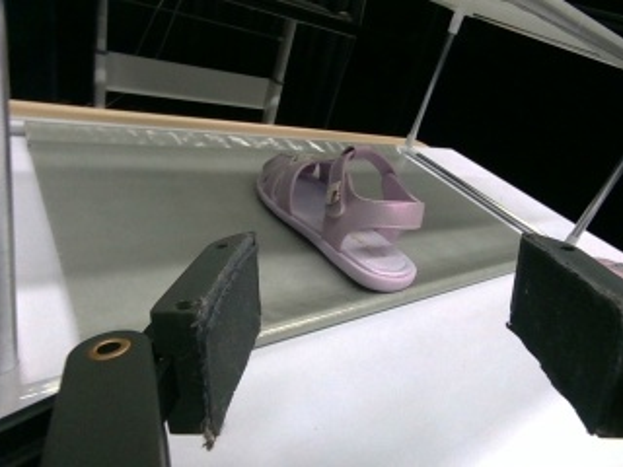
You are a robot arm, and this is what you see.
deeper of the surface at <557, 362> and the shelved sandal at <343, 209>:
The shelved sandal at <343, 209>.
camera depth of the surface at <234, 80>:
200cm.
Distance (the shelved sandal at <343, 209>, the surface at <45, 218>):
18cm.
